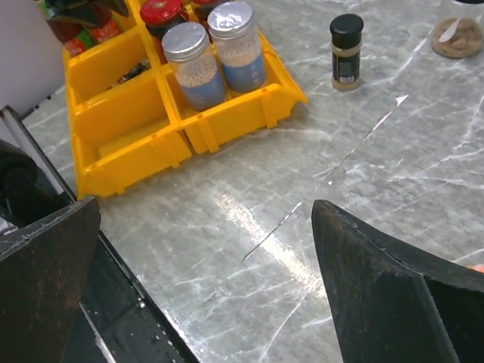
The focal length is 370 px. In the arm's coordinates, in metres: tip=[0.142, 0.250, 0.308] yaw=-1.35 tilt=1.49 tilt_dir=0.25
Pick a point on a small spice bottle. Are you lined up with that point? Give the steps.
Small spice bottle: at (347, 26)
Going straight down, the gripper lands at: (294, 339)
Offset right in the image: about 0.116 m
Offset up in the image: about 0.335 m
Image right, in the arm's axes = (cos(yaw), sin(yaw)) = (cos(-1.35), sin(-1.35)) = (0.219, -0.976)
Image up, in the arm's axes = (-sin(yaw), cos(yaw)) = (0.976, 0.219)
Move = offset right * image right + offset up * image up = 0.116 * (0.219, -0.976) + 0.335 * (0.976, 0.219) = (0.352, -0.040) m
Goal = tip + move = (0.142, 0.250) + (0.352, -0.040) = (0.494, 0.210) m
Distance to move = sqrt(0.352^2 + (-0.040)^2) = 0.354 m
Lined up (within 0.02 m)? 0.354 >= 0.02, so no
